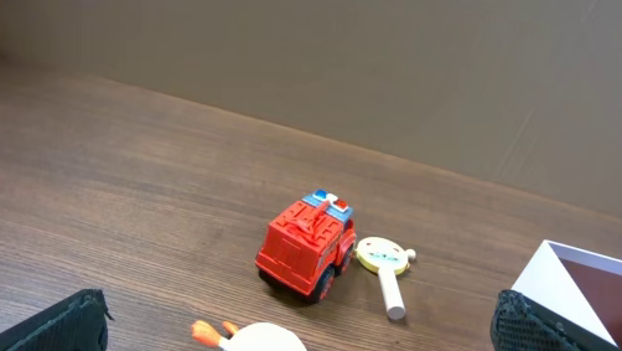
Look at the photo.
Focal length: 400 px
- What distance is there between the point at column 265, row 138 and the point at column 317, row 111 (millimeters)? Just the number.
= 93
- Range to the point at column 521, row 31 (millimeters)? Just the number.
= 523
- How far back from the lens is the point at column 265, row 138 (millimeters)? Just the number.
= 577
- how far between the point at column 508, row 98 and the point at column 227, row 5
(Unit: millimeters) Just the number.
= 415
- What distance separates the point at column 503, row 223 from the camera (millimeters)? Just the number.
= 530
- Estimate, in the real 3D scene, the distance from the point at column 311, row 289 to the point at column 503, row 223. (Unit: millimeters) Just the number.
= 332
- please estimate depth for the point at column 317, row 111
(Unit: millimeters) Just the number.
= 610
